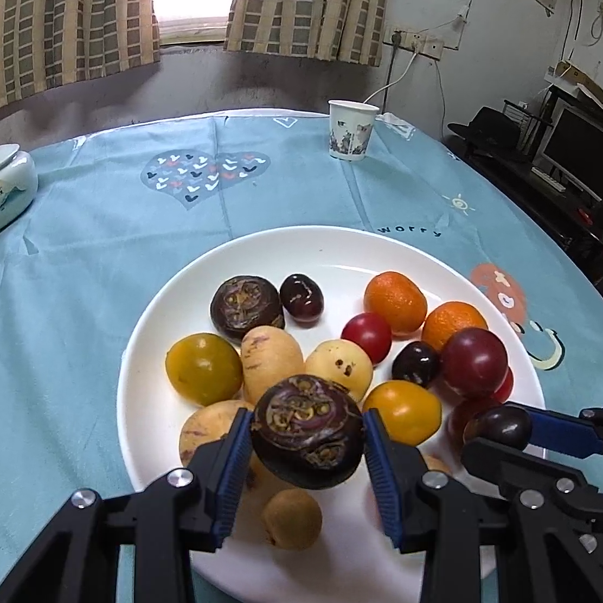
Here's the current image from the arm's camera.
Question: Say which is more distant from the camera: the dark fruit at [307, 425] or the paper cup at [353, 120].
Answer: The paper cup.

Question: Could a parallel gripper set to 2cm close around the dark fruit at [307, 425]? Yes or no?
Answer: No.

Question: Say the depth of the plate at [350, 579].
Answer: 12.4cm.

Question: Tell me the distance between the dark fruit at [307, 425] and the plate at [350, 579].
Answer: 9.0cm.

